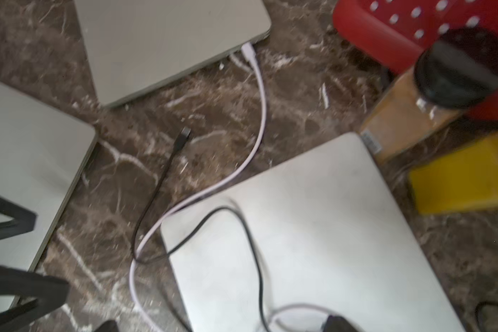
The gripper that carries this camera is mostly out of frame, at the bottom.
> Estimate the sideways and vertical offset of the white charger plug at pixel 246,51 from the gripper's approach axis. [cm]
Right: 2.3 centimetres, up: 10.2 centimetres.
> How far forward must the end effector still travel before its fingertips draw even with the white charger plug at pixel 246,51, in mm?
About 235 millimetres.
